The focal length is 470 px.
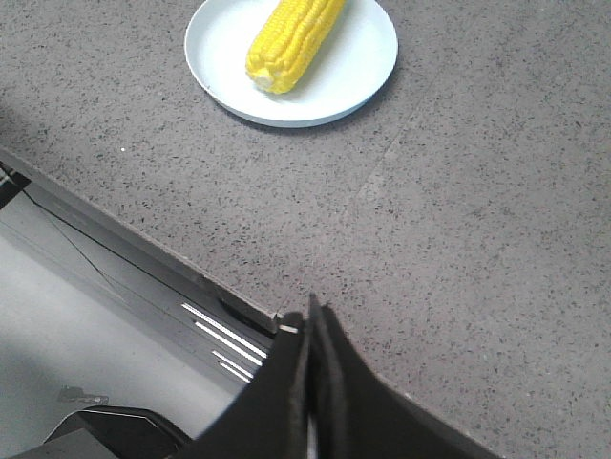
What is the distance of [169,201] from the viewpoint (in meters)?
0.353

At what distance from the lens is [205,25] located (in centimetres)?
43.0

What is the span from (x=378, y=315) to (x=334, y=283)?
0.118ft

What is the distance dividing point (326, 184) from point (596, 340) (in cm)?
21.0

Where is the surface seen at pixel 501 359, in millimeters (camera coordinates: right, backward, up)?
(127, -302, -89)

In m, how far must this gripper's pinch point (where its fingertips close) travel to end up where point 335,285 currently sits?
0.208

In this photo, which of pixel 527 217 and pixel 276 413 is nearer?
pixel 276 413

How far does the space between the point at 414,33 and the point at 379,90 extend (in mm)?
82

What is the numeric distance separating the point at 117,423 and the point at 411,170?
0.952 meters

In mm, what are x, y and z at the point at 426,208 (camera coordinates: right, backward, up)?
(93, -354, 7)

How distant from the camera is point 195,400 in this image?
1.067 metres

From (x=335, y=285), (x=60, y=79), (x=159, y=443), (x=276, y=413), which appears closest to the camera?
(x=276, y=413)

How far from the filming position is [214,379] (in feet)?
3.568

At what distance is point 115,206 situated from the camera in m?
0.350

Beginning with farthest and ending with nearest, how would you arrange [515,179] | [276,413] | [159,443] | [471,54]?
[159,443] → [471,54] → [515,179] → [276,413]

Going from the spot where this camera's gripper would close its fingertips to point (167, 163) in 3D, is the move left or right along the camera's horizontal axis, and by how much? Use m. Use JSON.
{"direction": "left", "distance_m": 0.109}

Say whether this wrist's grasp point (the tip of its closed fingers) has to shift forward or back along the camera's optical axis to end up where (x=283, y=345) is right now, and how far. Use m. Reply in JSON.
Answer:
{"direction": "back", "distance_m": 0.022}

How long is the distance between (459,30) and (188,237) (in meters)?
0.322

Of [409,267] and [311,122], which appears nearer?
[409,267]

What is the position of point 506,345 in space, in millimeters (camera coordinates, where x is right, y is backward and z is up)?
(132, -306, -82)

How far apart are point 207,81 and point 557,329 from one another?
32.3 cm

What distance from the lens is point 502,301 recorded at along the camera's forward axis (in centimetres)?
32.0

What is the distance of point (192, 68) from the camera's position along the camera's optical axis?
1.289 ft

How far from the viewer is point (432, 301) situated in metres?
0.319

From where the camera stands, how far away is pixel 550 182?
0.368 meters

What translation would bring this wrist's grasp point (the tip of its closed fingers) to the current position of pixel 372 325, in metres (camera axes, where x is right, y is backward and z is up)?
(0.043, -0.194, -0.039)

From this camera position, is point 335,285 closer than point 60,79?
Yes
